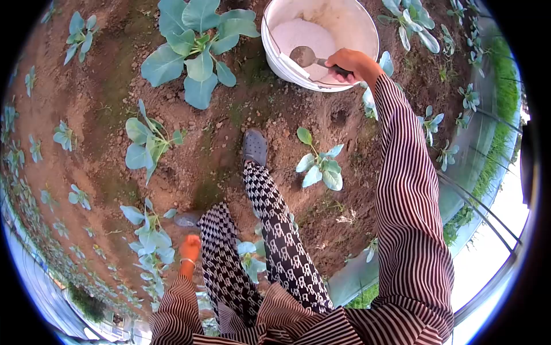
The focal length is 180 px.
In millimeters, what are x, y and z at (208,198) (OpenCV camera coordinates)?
(-329, 196, 960)

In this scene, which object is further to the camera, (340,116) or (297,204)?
(297,204)

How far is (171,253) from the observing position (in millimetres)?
891

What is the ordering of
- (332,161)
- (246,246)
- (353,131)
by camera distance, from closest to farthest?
(332,161) < (353,131) < (246,246)

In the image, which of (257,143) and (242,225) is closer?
(257,143)

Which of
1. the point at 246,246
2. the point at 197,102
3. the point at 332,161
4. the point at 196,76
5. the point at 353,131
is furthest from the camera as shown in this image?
the point at 246,246

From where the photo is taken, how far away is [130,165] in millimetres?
577

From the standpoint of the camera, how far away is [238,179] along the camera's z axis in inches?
36.41

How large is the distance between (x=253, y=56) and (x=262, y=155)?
1.411 ft

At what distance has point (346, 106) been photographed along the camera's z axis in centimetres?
74.7

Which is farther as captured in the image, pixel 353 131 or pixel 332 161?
pixel 353 131

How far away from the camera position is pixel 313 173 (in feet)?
2.361

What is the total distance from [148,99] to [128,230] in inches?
41.67

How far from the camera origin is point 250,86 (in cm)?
69.0

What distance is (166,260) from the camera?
0.902 m

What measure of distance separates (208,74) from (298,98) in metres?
0.435

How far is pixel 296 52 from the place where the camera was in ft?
1.501

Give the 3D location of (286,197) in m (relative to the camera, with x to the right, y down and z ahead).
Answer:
(0.115, 0.184, 0.959)

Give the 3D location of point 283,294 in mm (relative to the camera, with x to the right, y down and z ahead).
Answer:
(45, 329, 356)

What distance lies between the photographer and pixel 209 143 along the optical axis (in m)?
0.753

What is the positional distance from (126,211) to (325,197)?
3.871 feet

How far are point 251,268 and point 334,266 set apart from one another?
1.085 metres

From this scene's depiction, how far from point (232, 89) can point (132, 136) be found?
0.424m
